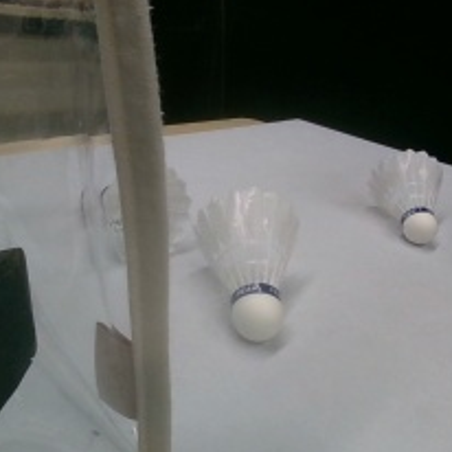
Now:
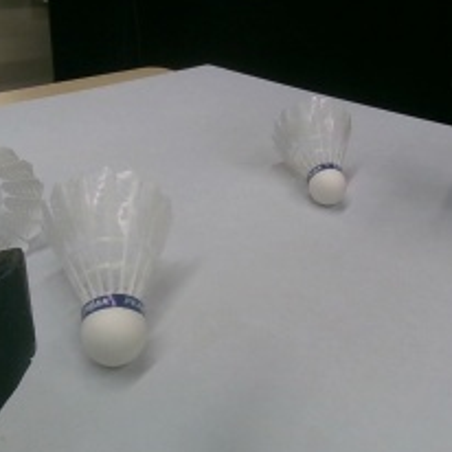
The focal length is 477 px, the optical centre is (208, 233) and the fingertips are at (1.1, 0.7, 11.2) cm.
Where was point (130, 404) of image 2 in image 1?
[269, 373]
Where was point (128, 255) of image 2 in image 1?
[271, 255]
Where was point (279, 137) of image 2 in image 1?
[375, 183]
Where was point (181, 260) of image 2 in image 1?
[297, 272]
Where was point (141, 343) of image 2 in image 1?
[278, 325]
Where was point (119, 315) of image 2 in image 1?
[264, 300]
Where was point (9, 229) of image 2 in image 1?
[159, 234]
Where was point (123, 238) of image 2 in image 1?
[267, 241]
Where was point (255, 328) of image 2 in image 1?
[365, 329]
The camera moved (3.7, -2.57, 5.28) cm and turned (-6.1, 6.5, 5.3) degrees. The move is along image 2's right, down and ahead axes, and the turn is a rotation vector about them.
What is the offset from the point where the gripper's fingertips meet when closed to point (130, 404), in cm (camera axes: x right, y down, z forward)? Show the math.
In image 1: (269, 373)
Lens distortion: small
With the camera's turn undone = (269, 373) rotated by (6.1, -6.5, -5.3) degrees = (224, 315)
Disparity in x = 224 - 130 = 94 px
Pixels from centre = 224 - 208 = 16 px
Depth = (focal length * move right - pixels from centre * move ahead) / disparity = (477 * 3.7 - 16 * 5.28) / 94 = (1764.9 - 84.48) / 94 = 1680.42 / 94 = 17.9 cm
Right of the camera = (x - centre x) * depth / focal length = (130 - 208) * 17.9 / 477 = -2.9 cm
Down from the camera = (y - centre y) * depth / focal length = (404 - 233) * 17.9 / 477 = 6.4 cm
From the fingertips = (right, down, depth) - fingertips = (-2.9, 6.4, 17.9) - (1.1, 0.7, 11.2) = (-4.0, 5.7, 6.7) cm
Would the fingertips close on that exact spot? no
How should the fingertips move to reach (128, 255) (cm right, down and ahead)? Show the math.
In image 1: (271, 255)
Lens distortion: small
With the camera's turn undone = (271, 255) rotated by (6.1, -6.5, -5.3) degrees = (216, 201)
Disparity in x = 216 - 128 = 88 px
Pixels from centre = 216 - 208 = 8 px
Depth = (focal length * move right - pixels from centre * move ahead) / disparity = (477 * 3.7 - 8 * 5.28) / 88 = (1764.9 - 42.24) / 88 = 1722.66 / 88 = 19.6 cm
Right of the camera = (x - centre x) * depth / focal length = (128 - 208) * 19.6 / 477 = -3.3 cm
Down from the camera = (y - centre y) * depth / focal length = (255 - 233) * 19.6 / 477 = 0.9 cm
From the fingertips = (right, down, depth) - fingertips = (-3.3, 0.9, 19.6) - (1.1, 0.7, 11.2) = (-4.4, 0.2, 8.4) cm
Would the fingertips close on that exact spot? no
